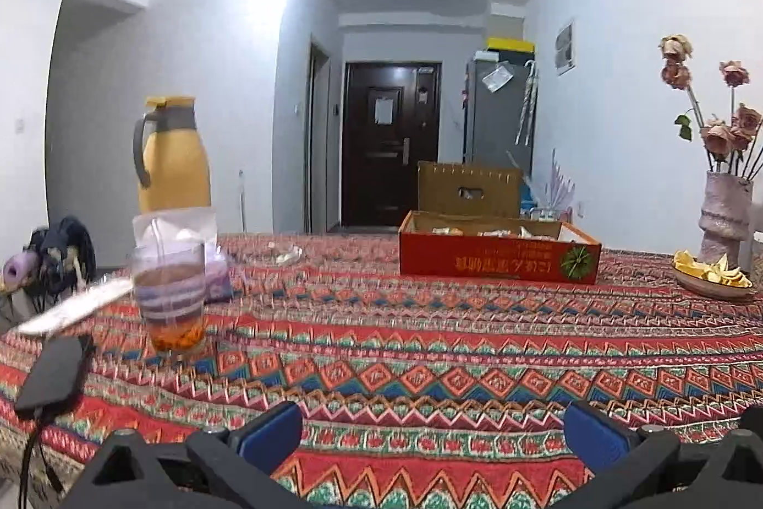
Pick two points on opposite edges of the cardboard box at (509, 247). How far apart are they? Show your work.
True span ≈ 32.5 cm
Edge pixels: (400, 241), (600, 253)
Apparent span = √((600 - 400)² + (253 - 241)²) = 200 px
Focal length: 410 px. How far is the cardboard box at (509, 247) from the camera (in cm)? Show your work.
Distance from the camera = focal length × true span / apparent span = 410 × 32.5 / 200 = 66.6 cm
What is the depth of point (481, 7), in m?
3.655
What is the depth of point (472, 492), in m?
0.231
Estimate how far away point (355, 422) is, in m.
0.292
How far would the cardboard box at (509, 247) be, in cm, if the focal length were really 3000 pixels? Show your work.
Distance from the camera = focal length × true span / apparent span = 3000 × 32.5 / 200 = 487.5 cm
